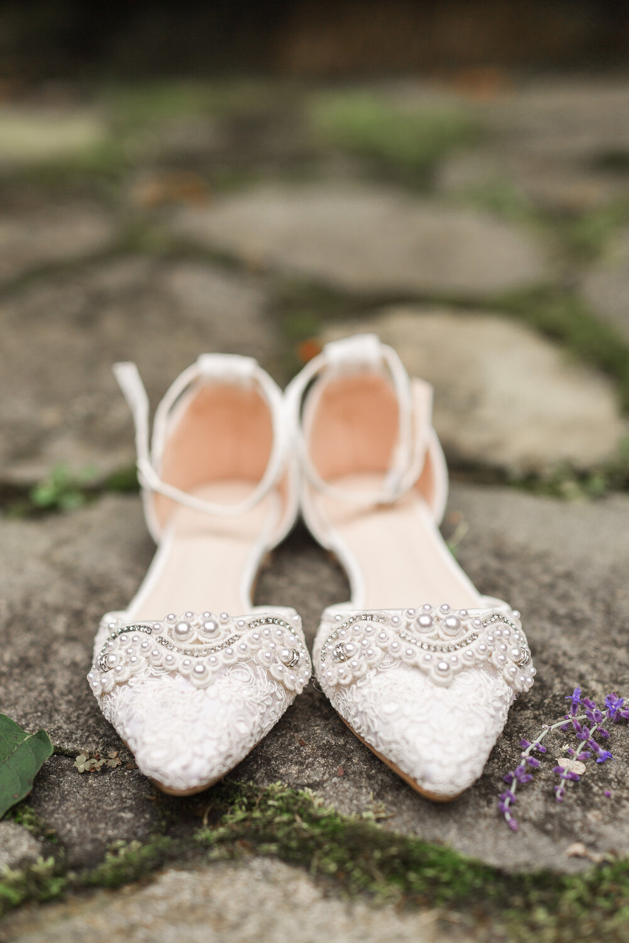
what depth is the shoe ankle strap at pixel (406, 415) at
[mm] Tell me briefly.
Approximately 450 millimetres.

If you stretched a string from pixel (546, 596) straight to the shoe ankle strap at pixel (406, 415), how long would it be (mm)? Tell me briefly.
Just about 109 millimetres.

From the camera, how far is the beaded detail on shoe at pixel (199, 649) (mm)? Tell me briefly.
Approximately 350 millimetres.

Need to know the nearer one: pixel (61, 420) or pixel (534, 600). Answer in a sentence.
It looks like pixel (534, 600) is nearer.

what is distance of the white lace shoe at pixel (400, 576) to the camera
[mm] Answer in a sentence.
The white lace shoe at pixel (400, 576) sits about 414 millimetres away.

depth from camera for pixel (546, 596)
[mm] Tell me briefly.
Roughly 409 millimetres from the viewpoint.

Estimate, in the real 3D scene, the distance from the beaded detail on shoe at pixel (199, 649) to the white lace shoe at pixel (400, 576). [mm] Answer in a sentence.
I'd say 106 millimetres.

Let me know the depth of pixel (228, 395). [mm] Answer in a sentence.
I'd estimate 464 millimetres.

